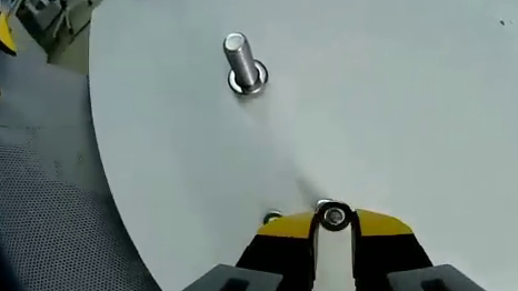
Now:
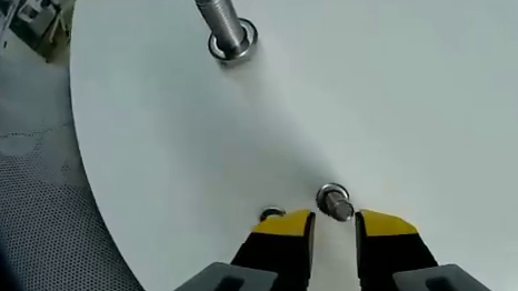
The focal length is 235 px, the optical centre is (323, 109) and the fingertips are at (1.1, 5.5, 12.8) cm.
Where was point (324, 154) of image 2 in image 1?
[321, 174]
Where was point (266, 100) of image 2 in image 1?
[274, 128]
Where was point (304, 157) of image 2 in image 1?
[303, 175]
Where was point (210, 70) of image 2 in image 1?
[226, 99]
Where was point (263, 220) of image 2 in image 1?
[266, 223]
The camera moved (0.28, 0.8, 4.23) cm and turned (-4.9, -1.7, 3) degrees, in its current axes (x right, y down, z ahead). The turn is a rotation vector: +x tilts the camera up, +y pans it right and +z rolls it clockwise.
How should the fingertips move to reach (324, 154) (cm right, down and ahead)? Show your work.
Match in image 1: (321, 174)
Lens distortion: small
Corrected for the turn = (321, 174) rotated by (4.9, 1.7, -3) degrees = (331, 153)
Parallax in x = 331 - 324 = 7 px, too small to triangulate
Depth by eye ~ 14.5 cm
Right of the camera = (x - centre x) * depth / focal length = (324 - 323) * 14.5 / 235 = 0.1 cm
Down from the camera = (y - centre y) * depth / focal length = (154 - 109) * 14.5 / 235 = 2.8 cm
From the fingertips = (right, down, depth) - fingertips = (0.1, 2.8, 14.5) - (1.1, 5.5, 12.8) = (-1.0, -2.7, 1.7) cm
Between the fingers? no
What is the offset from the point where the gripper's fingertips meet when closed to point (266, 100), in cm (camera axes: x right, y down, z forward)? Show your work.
Match in image 1: (274, 128)
Lens distortion: small
Corrected for the turn = (274, 128) rotated by (4.9, 1.7, -3) degrees = (282, 110)
Parallax in x = 282 - 266 = 16 px
Pixels from centre = 282 - 323 = -41 px
Depth = (focal length * move right - pixels from centre * move ahead) / parallax = (235 * 0.28 - (-41) * 4.23) / 16 = (65.8 - (-173.43)) / 16 = 239.23 / 16 = 15.0 cm
Right of the camera = (x - centre x) * depth / focal length = (266 - 323) * 15.0 / 235 = -3.6 cm
Down from the camera = (y - centre y) * depth / focal length = (100 - 109) * 15.0 / 235 = -0.6 cm
From the fingertips = (right, down, depth) - fingertips = (-3.6, -0.6, 15.0) - (1.1, 5.5, 12.8) = (-4.7, -6.1, 2.2) cm
Between the fingers? no
